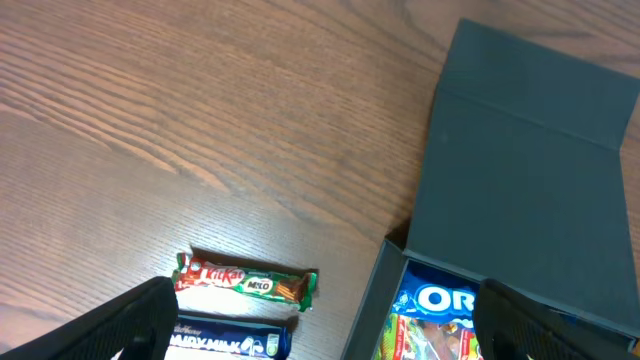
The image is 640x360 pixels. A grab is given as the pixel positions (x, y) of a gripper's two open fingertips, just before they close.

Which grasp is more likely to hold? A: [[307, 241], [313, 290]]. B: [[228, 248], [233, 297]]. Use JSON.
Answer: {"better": "B", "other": "finger_hits_object"}

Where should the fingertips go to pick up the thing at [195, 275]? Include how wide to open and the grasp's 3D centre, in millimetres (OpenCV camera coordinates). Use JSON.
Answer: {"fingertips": [[243, 298], [250, 256]], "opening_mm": 43, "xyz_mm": [-76, 98, 329]}

